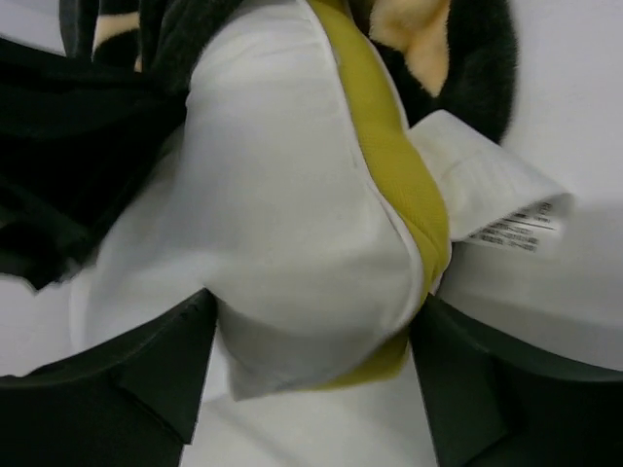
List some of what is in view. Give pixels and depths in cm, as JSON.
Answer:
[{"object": "big black soft pillowcase", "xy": [482, 68], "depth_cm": 16.3}, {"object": "large white puffy pillow", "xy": [282, 195], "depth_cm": 13.3}]

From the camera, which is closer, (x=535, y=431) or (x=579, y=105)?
(x=535, y=431)

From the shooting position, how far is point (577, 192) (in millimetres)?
136

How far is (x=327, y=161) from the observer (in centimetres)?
13.0

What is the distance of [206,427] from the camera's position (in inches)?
14.20

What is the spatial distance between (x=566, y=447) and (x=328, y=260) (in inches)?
3.07

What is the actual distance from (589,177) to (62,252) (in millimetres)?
200

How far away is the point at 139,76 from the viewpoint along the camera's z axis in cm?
14.6

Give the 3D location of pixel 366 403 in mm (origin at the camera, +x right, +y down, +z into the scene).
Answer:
(27, 90, 206)

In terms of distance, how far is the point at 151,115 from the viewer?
0.14 m

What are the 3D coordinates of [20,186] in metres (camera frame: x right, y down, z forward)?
(-0.084, -0.014, 0.108)

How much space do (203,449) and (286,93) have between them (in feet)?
1.17

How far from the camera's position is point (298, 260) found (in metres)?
0.13

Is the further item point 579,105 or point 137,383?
point 579,105

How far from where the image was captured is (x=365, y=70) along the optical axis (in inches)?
5.53

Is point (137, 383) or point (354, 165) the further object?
point (354, 165)

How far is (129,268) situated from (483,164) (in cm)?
15.8

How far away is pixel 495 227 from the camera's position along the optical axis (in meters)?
0.16
